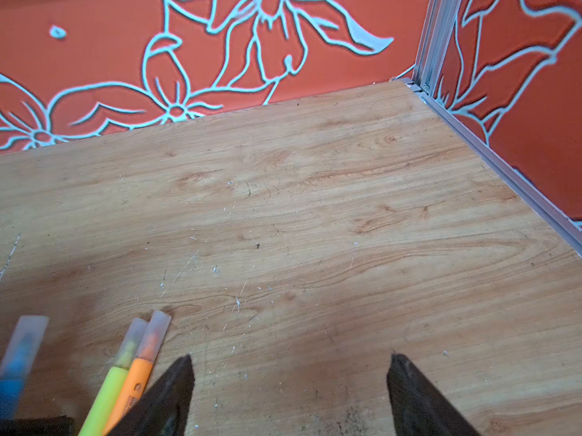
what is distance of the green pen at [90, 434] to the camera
Roughly 18 cm
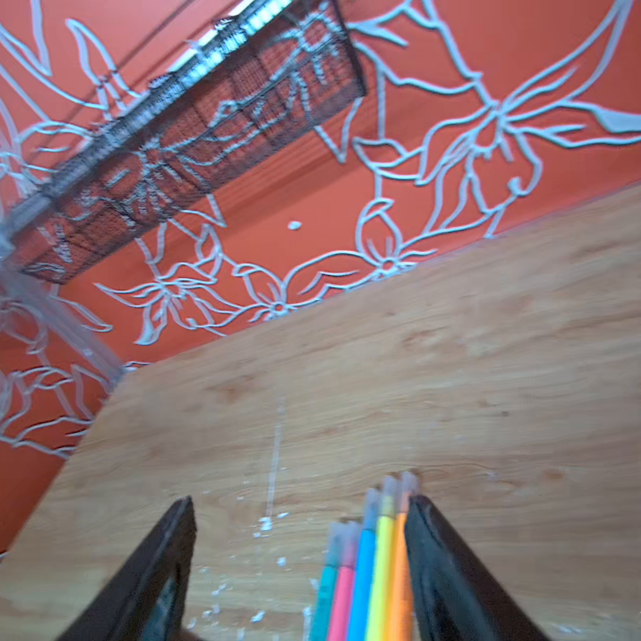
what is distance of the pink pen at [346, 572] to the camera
Roughly 30 cm
